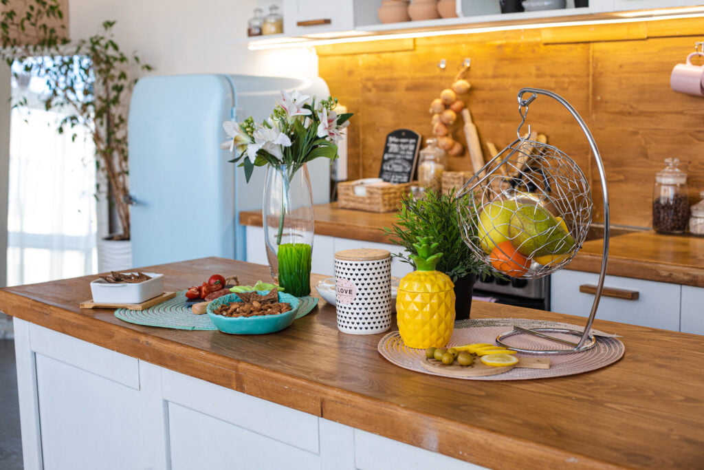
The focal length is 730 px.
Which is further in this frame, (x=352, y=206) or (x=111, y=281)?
(x=352, y=206)

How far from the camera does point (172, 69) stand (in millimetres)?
4254

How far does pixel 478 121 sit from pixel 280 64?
115 cm

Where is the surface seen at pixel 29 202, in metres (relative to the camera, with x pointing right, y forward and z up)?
(-2.06, 4.66, 0.21)

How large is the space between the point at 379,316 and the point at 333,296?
0.23 meters

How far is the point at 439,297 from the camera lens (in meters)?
1.27

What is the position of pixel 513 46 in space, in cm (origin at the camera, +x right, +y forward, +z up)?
(68, 308, 80)

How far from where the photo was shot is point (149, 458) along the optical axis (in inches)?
61.5

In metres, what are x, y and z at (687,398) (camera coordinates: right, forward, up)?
(0.49, 1.07, -0.24)

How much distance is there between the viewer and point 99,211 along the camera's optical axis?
15.1ft

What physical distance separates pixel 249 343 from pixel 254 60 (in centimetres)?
273

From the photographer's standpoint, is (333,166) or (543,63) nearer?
(543,63)

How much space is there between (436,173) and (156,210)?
1331 millimetres

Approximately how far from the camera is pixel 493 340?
4.46 feet

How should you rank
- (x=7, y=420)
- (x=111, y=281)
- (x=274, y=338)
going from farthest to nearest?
(x=7, y=420), (x=111, y=281), (x=274, y=338)

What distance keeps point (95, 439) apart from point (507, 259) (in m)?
1.08

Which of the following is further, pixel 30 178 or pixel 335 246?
pixel 30 178

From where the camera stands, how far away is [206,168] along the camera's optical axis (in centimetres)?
318

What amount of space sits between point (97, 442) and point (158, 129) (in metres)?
1.91

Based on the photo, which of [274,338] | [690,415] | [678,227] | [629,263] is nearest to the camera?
[690,415]

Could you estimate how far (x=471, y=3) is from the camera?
2.76 meters

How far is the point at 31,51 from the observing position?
4.55 m

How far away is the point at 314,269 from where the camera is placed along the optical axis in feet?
10.0
